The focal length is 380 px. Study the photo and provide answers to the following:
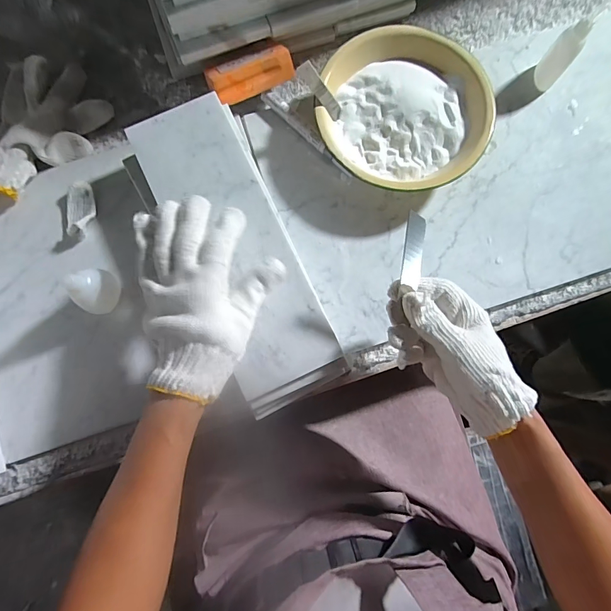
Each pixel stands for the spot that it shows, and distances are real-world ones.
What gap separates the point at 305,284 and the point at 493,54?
0.40 m

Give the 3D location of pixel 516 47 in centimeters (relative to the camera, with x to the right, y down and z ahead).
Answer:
(27.0, -33.1, 48.4)

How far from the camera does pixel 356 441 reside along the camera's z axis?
471 mm

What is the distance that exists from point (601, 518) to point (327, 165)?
1.353 ft

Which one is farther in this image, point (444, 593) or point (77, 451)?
point (77, 451)

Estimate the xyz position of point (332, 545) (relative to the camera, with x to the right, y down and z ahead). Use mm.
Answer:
(25, 227, 357)

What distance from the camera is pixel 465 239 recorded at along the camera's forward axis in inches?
16.78

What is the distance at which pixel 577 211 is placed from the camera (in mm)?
433

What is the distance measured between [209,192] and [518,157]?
36.0cm

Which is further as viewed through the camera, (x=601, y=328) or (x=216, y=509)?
(x=601, y=328)

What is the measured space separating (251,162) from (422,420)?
14.64 inches

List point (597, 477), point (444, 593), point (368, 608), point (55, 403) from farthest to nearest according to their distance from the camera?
point (597, 477), point (55, 403), point (368, 608), point (444, 593)

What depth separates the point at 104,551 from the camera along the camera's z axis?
26.9 centimetres

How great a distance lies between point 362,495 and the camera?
1.363ft

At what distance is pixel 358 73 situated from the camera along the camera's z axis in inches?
17.40

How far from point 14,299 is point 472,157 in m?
0.53

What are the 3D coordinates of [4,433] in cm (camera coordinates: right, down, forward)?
(-32.1, 13.6, 40.3)

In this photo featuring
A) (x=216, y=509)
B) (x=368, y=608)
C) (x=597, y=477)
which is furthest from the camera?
(x=597, y=477)

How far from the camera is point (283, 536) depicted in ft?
1.31

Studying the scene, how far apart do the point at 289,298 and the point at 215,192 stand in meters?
0.13

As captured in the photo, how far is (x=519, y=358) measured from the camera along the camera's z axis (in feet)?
3.90

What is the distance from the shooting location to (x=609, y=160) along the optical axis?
0.45m
